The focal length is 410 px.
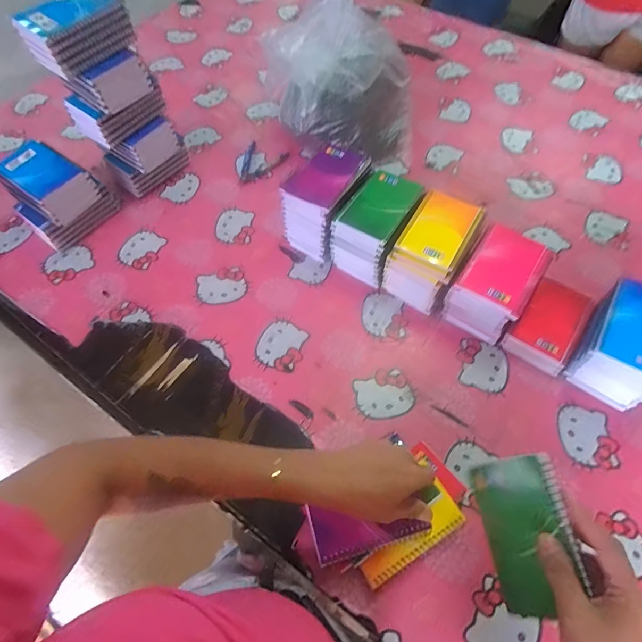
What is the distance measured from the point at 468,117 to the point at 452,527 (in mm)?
829

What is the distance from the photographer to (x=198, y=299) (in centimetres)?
68.3

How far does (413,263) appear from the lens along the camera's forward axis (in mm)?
592

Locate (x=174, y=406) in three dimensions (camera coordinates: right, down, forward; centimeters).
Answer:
(-21.1, 12.3, 59.6)

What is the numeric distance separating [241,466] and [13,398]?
68.14 inches

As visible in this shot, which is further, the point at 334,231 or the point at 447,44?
the point at 447,44

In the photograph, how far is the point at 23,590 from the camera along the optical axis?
238 mm

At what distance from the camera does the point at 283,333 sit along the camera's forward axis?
0.643 metres

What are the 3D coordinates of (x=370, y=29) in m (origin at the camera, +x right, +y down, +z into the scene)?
(0.088, -0.516, 0.726)

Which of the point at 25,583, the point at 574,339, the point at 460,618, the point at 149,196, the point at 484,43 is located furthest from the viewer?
the point at 484,43

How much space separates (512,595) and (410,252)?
1.343 feet

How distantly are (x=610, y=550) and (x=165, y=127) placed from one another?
33.46 inches

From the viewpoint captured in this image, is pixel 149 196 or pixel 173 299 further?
pixel 149 196

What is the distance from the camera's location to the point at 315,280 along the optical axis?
0.692 metres

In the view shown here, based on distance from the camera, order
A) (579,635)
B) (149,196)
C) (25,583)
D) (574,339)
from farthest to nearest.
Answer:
(149,196) > (574,339) > (579,635) > (25,583)

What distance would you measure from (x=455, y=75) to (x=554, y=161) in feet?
1.123

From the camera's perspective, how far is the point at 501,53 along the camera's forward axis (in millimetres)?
1019

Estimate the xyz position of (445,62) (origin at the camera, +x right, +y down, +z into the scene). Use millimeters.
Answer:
(309, -639, 1013)

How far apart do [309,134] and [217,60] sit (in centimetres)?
49.3

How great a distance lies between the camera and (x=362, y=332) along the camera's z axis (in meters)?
0.641

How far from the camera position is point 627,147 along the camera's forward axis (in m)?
0.848

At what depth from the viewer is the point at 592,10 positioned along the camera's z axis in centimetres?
146.3

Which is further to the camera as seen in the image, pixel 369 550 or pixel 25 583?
pixel 369 550
